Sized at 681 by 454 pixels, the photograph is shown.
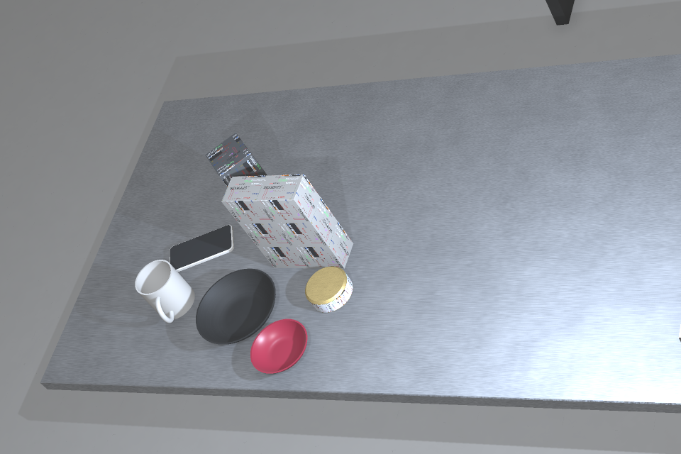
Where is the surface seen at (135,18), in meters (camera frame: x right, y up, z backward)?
(-0.671, 0.685, -4.576)

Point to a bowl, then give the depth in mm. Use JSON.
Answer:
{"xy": [279, 346], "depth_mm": 2555}

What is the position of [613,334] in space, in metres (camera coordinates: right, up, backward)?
(0.443, -0.174, -2.264)

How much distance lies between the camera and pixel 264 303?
2.637 meters

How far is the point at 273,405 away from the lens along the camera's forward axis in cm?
333.2

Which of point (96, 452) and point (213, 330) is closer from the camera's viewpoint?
point (213, 330)

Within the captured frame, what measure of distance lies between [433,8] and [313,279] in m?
1.590

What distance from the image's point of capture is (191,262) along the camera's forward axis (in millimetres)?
2784

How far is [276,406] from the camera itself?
3.327 metres

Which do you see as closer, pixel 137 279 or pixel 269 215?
pixel 269 215

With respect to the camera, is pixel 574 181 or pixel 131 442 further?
pixel 131 442

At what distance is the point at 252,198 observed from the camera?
2506 mm

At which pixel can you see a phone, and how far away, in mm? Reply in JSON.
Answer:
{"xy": [202, 248], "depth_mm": 2795}

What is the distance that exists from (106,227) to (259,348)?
154.9 cm

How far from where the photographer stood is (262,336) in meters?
2.565

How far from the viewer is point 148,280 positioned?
2.729m

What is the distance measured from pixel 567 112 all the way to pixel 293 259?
1.912ft

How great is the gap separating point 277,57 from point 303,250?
5.362 ft

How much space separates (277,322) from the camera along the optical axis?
2.563m
